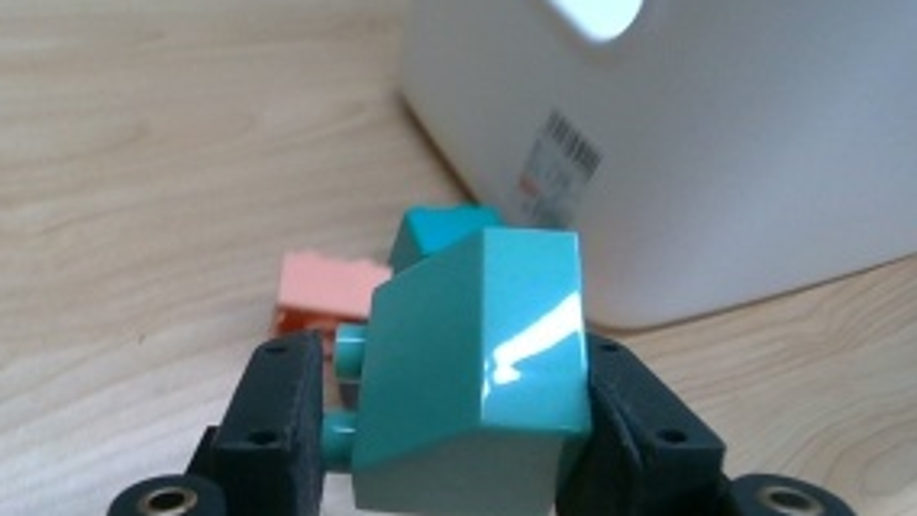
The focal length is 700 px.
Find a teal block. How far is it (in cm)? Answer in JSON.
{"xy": [469, 375], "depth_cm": 8.7}
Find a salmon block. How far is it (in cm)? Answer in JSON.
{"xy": [327, 288], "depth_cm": 19.1}
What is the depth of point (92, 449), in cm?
18.2
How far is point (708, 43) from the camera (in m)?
0.163
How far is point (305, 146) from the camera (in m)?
0.276
